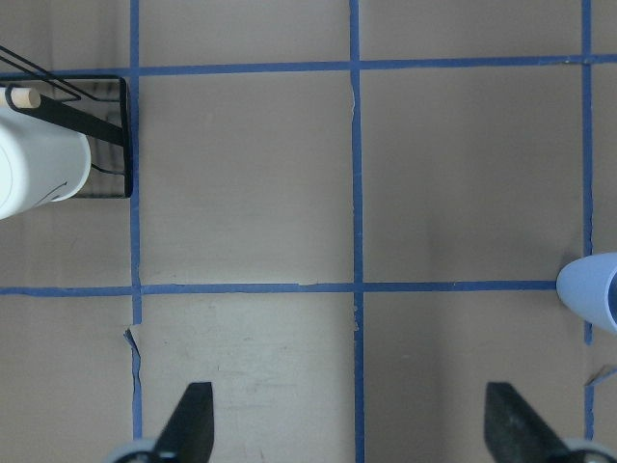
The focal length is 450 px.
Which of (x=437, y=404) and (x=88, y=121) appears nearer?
(x=88, y=121)

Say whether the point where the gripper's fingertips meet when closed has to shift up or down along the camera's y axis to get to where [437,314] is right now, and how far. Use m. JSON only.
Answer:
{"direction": "down", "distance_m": 0.029}

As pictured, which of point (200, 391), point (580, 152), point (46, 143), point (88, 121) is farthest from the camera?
point (580, 152)

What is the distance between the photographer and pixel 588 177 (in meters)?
0.469

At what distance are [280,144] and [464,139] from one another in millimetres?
196

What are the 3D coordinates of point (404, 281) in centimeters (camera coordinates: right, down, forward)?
(9.9, 5.1, 47.6)

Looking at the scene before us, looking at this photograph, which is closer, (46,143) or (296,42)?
(46,143)

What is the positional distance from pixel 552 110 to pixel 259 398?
43.7 cm

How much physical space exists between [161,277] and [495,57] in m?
0.427

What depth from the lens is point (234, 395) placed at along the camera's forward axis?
483mm

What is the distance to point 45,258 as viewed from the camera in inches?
19.30

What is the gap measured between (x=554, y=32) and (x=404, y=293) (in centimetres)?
31.9

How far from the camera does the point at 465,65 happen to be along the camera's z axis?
474 millimetres

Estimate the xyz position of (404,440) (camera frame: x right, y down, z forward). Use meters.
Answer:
(0.099, 0.220, 0.476)

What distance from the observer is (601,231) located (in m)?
0.468

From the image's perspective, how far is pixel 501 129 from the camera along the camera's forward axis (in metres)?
0.472

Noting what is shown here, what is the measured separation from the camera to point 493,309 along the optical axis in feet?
1.550

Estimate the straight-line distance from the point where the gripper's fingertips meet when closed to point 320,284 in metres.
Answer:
0.319

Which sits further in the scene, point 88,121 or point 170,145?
point 170,145

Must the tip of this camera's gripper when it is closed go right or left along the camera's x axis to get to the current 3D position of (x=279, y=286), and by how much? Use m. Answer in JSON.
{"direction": "left", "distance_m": 0.047}

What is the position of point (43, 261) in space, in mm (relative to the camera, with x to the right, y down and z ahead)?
(-293, 31, 490)

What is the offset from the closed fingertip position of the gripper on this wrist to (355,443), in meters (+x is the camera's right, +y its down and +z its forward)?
(0.035, 0.167, 0.318)

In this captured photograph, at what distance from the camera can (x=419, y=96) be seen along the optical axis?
1.561 ft

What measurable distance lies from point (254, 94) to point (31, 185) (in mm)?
236

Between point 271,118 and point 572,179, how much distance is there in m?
0.325

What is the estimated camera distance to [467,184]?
0.474m

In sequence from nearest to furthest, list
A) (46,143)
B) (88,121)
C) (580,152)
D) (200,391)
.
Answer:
(200,391) → (46,143) → (88,121) → (580,152)
